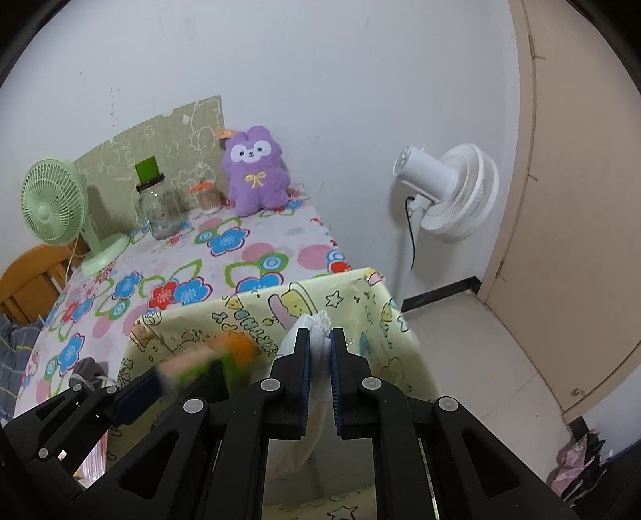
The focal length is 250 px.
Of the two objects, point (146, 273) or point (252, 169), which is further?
point (252, 169)

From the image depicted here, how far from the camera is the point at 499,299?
101.7 cm

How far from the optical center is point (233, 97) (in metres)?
0.463

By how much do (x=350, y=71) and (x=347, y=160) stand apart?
0.862ft

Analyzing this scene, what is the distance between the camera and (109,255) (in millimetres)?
454

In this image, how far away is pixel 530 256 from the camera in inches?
30.32

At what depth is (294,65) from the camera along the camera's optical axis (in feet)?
1.457

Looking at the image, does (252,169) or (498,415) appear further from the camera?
(498,415)

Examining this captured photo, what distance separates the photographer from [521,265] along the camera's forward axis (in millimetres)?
835

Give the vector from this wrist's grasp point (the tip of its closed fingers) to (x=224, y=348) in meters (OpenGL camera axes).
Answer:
(-0.076, -0.023, -0.052)

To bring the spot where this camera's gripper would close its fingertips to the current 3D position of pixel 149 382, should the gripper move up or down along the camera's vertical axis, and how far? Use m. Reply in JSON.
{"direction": "down", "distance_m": 0.027}

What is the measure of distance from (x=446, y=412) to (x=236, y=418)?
0.214 ft

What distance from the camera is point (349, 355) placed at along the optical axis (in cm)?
9.9

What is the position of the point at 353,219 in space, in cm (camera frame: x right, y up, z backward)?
(10.9, 17.4, -76.4)

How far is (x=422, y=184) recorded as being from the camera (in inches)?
21.67

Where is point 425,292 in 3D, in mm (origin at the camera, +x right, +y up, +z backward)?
(514, -86, -1112)

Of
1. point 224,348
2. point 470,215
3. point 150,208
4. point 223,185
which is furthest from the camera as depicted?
point 223,185

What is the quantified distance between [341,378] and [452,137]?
34.46 inches

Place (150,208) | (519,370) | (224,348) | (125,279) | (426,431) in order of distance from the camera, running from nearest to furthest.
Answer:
(426,431)
(224,348)
(125,279)
(150,208)
(519,370)

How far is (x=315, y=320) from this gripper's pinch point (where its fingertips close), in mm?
14

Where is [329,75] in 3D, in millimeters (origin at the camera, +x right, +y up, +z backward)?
(28, 507, -479)

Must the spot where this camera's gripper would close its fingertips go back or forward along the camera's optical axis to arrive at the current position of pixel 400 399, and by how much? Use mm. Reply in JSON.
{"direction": "back", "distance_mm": 59}

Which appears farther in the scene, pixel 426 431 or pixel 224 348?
pixel 224 348

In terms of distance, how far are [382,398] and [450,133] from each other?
34.21 inches

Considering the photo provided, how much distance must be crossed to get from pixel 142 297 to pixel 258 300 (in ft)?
0.985

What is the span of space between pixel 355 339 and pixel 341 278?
6.7 centimetres

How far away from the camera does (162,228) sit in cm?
46.9
